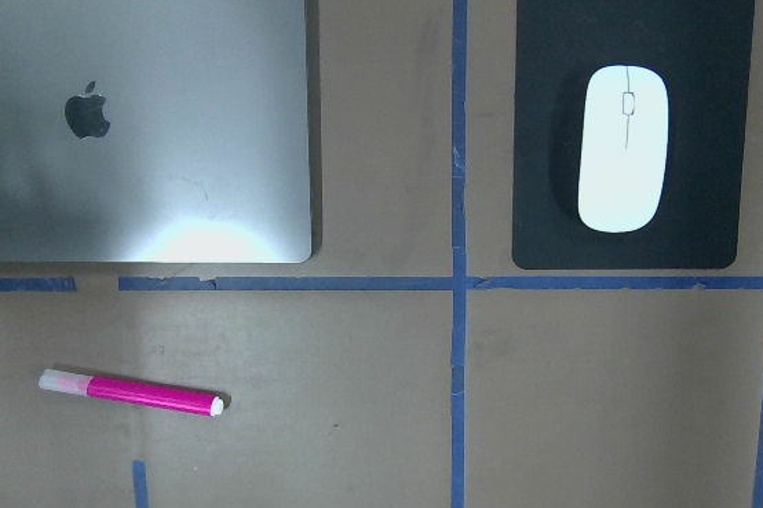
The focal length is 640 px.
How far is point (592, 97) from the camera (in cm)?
42.8
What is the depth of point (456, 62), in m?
0.443
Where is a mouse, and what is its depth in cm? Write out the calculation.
Position in the image: (623, 163)
Edges: (617, 231), (631, 65)
Size in pixels = √((631 − 617)² + (231 − 65)²) = 167 px
True size ≈ 11.2 cm
Distance from the camera = focal length × true size / size in pixels = 640 × 11.2 / 167 = 42.9 cm
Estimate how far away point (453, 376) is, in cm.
48.4
